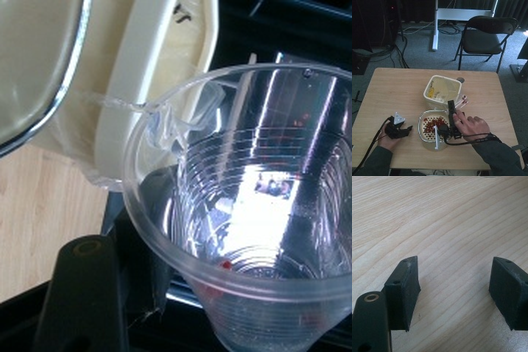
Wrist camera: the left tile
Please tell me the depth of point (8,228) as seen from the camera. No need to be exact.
Around 34 cm.
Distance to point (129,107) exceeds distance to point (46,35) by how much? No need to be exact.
3 cm behind.
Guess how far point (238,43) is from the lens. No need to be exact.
It's 191 cm away.
